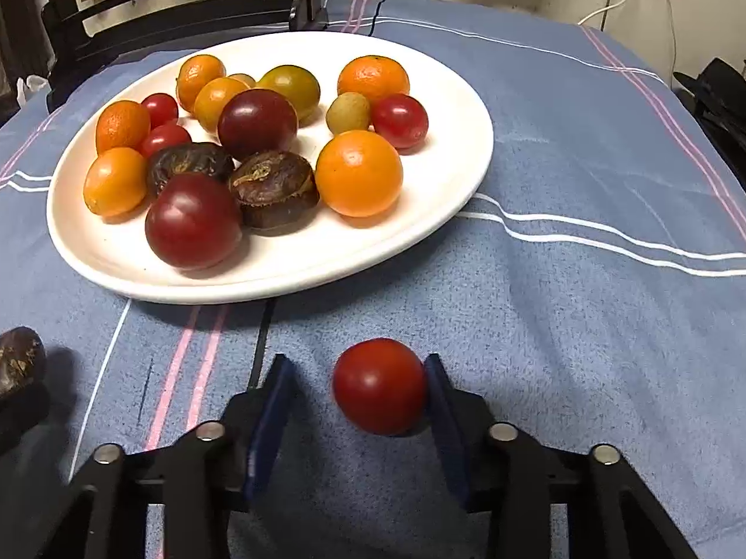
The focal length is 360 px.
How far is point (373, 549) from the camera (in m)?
0.090
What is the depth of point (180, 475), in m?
0.061
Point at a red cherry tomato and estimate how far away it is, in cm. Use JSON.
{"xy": [380, 390], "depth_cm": 10.1}
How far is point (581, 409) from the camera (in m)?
0.112
